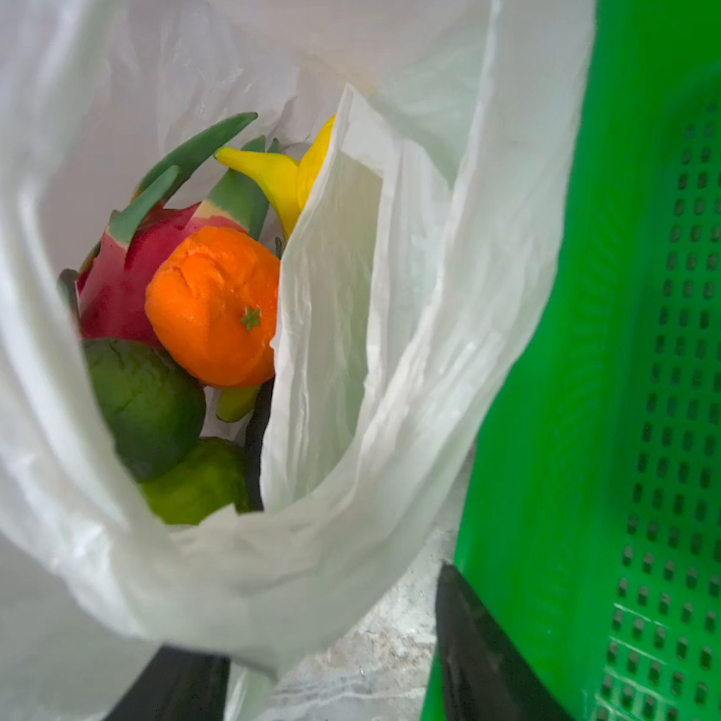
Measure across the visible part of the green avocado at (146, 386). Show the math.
Actual size ≈ 5.7 cm
Endpoints: (129, 340), (176, 463)
Size in pixels = sqrt((176 - 129)^2 + (463 - 340)^2) = 132 px
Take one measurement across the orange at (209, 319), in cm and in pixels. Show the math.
Actual size ≈ 6.9 cm
Endpoints: (206, 383), (215, 227)
Size in pixels = sqrt((215 - 206)^2 + (383 - 227)^2) = 156 px
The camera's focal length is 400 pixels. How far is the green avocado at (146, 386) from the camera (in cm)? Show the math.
Distance from the camera = focal length * actual size / size in pixels = 400 * 5.7 / 132 = 17.3 cm
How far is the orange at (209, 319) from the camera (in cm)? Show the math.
Distance from the camera = focal length * actual size / size in pixels = 400 * 6.9 / 156 = 17.7 cm
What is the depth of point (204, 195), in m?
0.242
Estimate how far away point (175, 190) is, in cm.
23.7
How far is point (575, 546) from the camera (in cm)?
16.1
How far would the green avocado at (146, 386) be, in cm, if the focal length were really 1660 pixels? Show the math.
Distance from the camera = focal length * actual size / size in pixels = 1660 * 5.7 / 132 = 71.7 cm
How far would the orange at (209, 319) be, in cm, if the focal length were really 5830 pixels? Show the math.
Distance from the camera = focal length * actual size / size in pixels = 5830 * 6.9 / 156 = 257.9 cm
